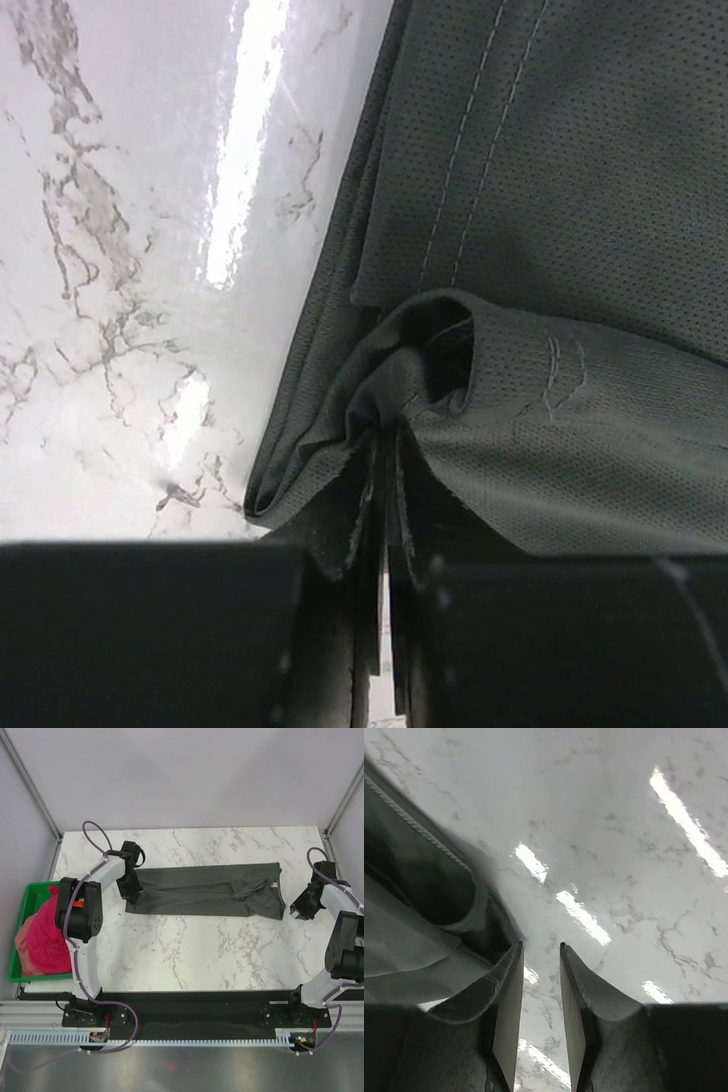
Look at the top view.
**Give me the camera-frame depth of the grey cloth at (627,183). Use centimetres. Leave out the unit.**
11.2

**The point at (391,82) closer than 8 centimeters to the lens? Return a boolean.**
False

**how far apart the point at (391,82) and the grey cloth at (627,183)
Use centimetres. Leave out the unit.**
4.9

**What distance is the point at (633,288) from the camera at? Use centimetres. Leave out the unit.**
12.4

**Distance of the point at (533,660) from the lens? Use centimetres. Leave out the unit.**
3.0

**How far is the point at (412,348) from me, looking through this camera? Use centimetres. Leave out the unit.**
13.6

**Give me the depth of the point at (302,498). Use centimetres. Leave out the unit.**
16.0

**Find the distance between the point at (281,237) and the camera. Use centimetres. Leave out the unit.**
12.2

